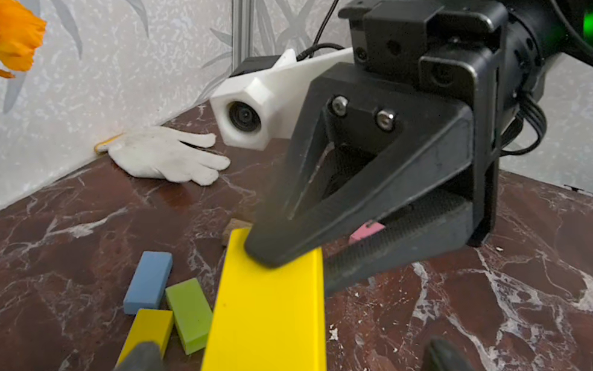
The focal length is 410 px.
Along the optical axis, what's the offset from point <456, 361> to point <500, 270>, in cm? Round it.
Roughly 38 cm
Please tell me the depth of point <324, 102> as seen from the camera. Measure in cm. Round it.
Roughly 15 cm
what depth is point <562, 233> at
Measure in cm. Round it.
Roughly 54 cm
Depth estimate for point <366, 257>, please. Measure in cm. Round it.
Roughly 14 cm
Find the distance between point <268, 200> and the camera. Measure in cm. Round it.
Roughly 14 cm
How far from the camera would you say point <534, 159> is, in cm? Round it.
Roughly 71 cm
